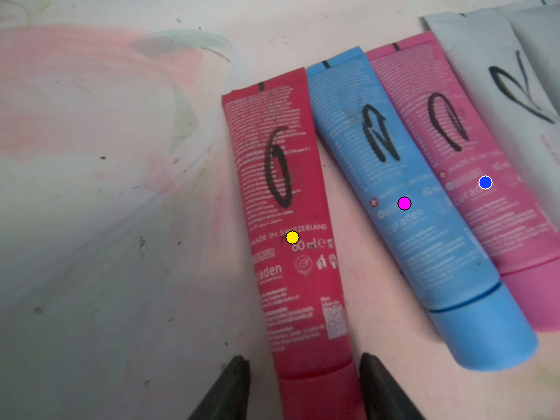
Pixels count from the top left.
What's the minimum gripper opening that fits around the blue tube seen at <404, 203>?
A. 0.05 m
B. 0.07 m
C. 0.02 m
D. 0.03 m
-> D
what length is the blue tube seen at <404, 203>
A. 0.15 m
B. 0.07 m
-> A
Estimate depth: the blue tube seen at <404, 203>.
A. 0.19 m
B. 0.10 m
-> B
